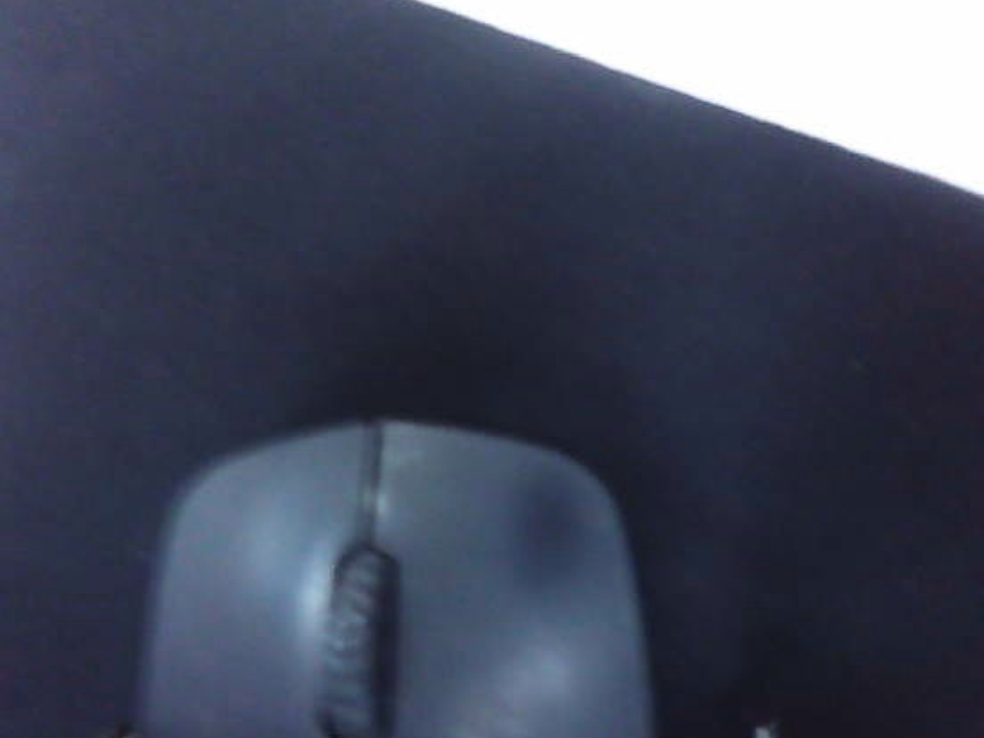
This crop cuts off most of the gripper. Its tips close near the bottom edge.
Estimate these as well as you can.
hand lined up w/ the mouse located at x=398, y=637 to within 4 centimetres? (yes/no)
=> Yes.
